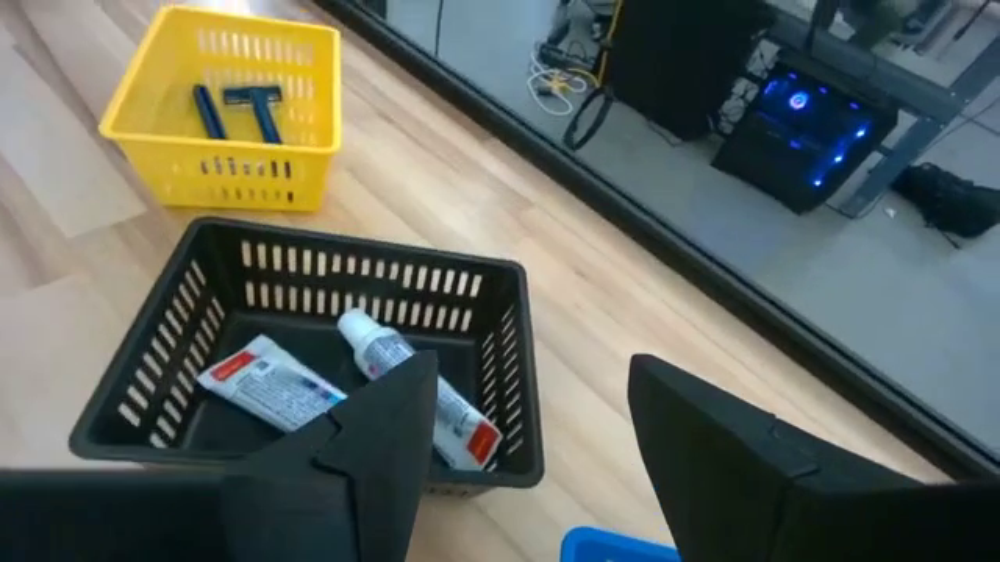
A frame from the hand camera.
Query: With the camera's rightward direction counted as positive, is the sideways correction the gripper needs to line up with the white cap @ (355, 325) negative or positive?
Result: Negative
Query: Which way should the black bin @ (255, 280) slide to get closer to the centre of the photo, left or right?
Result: Right
